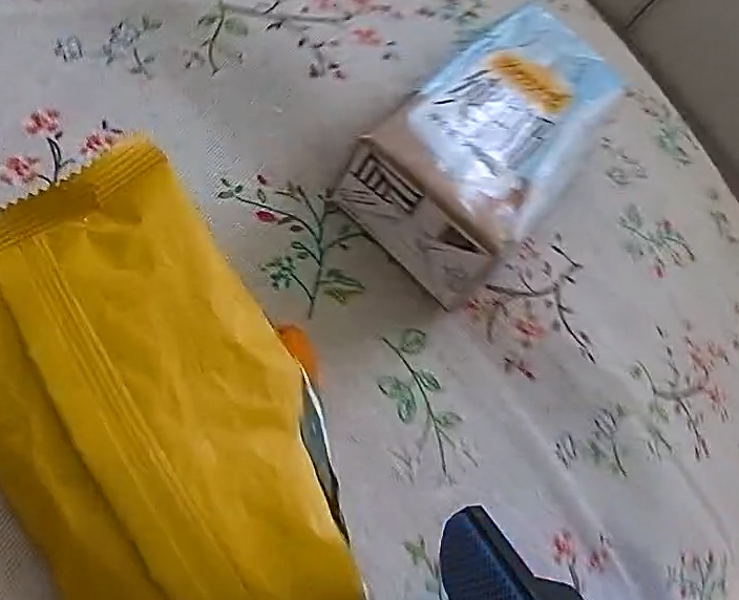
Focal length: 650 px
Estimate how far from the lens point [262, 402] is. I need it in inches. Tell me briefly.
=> Along the camera's viewing axis, point [262, 402] is 5.1 in out.
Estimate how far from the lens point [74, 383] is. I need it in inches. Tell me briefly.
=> Along the camera's viewing axis, point [74, 383] is 4.7 in out.
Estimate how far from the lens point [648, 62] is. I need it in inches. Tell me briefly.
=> Along the camera's viewing axis, point [648, 62] is 30.8 in out.
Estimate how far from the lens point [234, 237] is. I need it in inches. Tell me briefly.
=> Along the camera's viewing axis, point [234, 237] is 6.9 in out.
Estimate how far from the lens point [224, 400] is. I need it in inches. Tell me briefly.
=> Along the camera's viewing axis, point [224, 400] is 5.0 in out.
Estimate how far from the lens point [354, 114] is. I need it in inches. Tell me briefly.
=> Along the camera's viewing axis, point [354, 114] is 7.9 in out.
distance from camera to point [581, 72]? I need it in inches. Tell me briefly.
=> The distance from the camera to point [581, 72] is 8.4 in.
